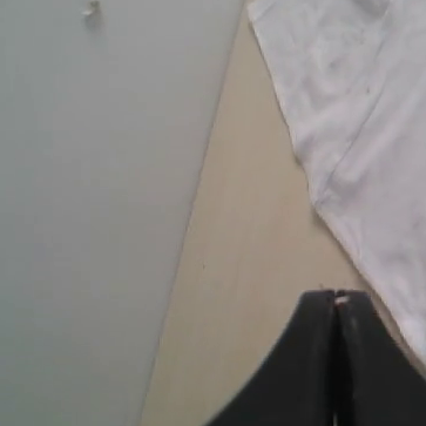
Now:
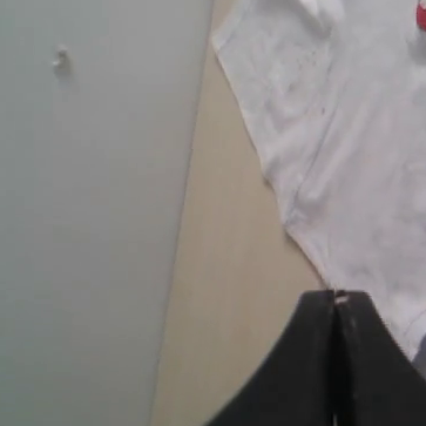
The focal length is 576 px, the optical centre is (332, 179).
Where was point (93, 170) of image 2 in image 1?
[112, 130]
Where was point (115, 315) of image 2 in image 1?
[119, 282]
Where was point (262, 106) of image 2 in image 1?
[298, 81]
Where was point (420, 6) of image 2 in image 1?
out of view
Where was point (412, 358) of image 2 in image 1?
out of view
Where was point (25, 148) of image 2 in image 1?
[46, 99]
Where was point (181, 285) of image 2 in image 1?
[189, 258]
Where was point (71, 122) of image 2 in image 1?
[95, 78]
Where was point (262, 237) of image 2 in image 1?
[286, 216]
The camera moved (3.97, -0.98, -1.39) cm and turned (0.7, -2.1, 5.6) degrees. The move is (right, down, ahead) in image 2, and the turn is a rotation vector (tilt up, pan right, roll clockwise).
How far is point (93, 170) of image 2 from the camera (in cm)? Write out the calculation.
Match in image 1: (112, 130)
Lens distortion: small
Corrected for the turn = (112, 130) rotated by (-0.7, 2.1, -5.6) degrees = (133, 158)
Disparity in x = 133 − 93 = 40 px
Pixels from centre = 133 − 332 = -199 px
Depth = (focal length × move right − pixels from centre × move ahead) ÷ disparity = (576 × 3.97 − (-199) × (-1.39)) ÷ 40 = (2286.72 − 276.61) ÷ 40 = 2010.11 ÷ 40 = 50.3 cm
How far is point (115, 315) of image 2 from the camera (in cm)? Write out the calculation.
Match in image 1: (119, 282)
Lens distortion: small
Corrected for the turn = (119, 282) rotated by (-0.7, 2.1, -5.6) degrees = (153, 307)
Disparity in x = 153 − 115 = 38 px
Pixels from centre = 153 − 332 = -179 px
Depth = (focal length × move right − pixels from centre × move ahead) ÷ disparity = (576 × 3.97 − (-179) × (-1.39)) ÷ 38 = (2286.72 − 248.81) ÷ 38 = 2037.91 ÷ 38 = 53.6 cm
